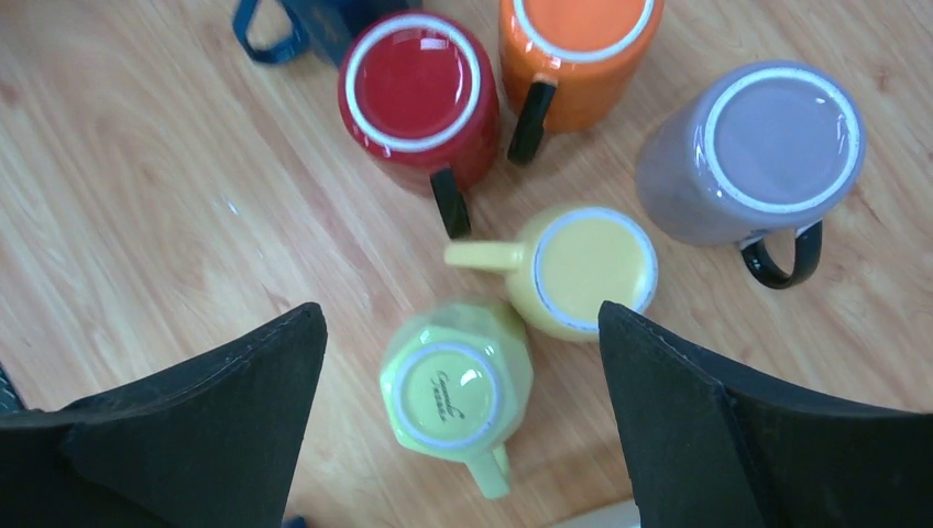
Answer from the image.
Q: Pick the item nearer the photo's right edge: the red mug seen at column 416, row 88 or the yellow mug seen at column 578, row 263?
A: the yellow mug
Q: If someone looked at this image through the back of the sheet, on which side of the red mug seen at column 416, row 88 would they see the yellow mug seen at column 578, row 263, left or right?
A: left
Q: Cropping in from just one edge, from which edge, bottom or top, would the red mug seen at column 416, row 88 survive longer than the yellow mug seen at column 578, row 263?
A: bottom
